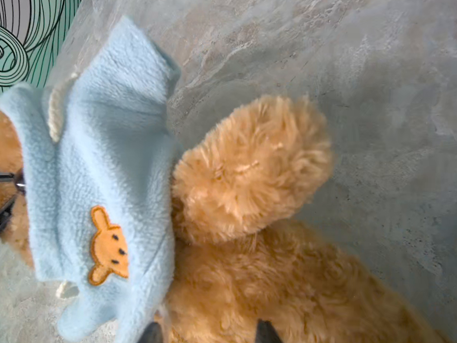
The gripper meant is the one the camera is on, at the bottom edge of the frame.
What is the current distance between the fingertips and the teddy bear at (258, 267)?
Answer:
Roughly 4.4 cm.
